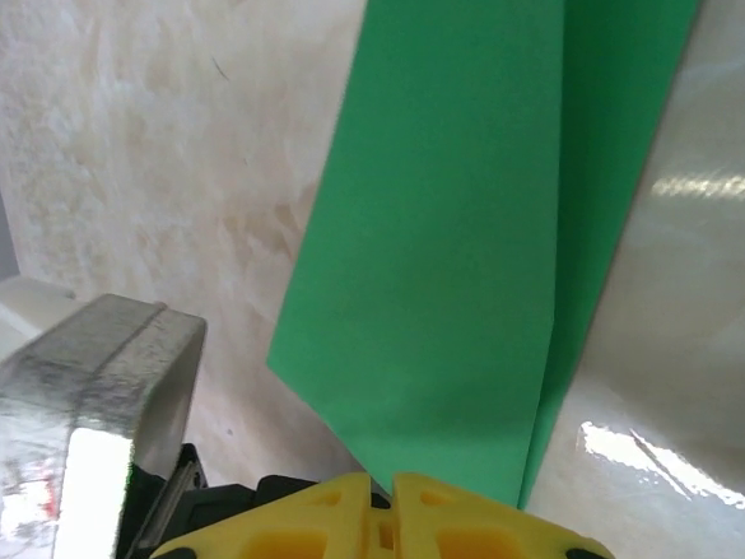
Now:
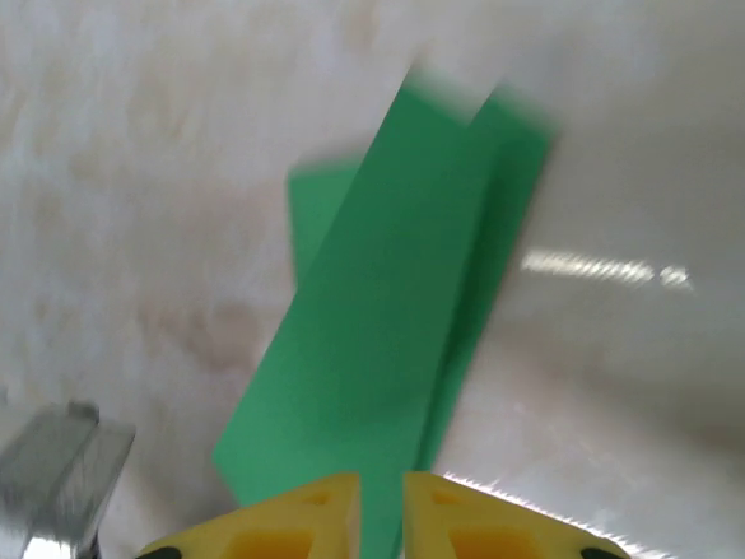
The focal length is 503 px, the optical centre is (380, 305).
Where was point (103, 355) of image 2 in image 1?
[199, 274]
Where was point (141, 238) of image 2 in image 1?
[220, 133]
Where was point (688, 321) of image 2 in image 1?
out of view
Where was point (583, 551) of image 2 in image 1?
on the gripper
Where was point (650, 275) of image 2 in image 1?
out of view
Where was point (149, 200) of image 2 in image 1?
[223, 86]
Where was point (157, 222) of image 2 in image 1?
[233, 109]
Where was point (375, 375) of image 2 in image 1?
[499, 224]
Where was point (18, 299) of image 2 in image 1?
[122, 234]
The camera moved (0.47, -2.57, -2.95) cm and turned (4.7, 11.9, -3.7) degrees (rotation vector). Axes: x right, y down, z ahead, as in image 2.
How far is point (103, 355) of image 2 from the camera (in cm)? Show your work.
In image 1: (199, 274)
Lens distortion: small
Without the rotation = (199, 274) rotated by (-4.7, -11.9, 3.7) degrees = (72, 298)
Parallax in y = 298 - 355 = -57 px
Pixels from centre = 298 - 305 = -7 px
Depth = (focal length * move down - pixels from centre * move ahead) / parallax = (503 * (-2.57) - (-7) * (-2.95)) / (-57) = (-1292.71 - 20.65) / (-57) = -1313.36 / (-57) = 23.0 cm
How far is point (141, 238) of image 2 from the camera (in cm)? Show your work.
In image 1: (220, 133)
Lens distortion: small
Without the rotation = (220, 133) rotated by (-4.7, -11.9, 3.7) degrees = (113, 151)
Parallax in y = 151 - 238 = -87 px
Pixels from centre = 151 - 305 = -154 px
Depth = (focal length * move down - pixels from centre * move ahead) / parallax = (503 * (-2.57) - (-154) * (-2.95)) / (-87) = (-1292.71 - 454.3) / (-87) = -1747.01 / (-87) = 20.1 cm
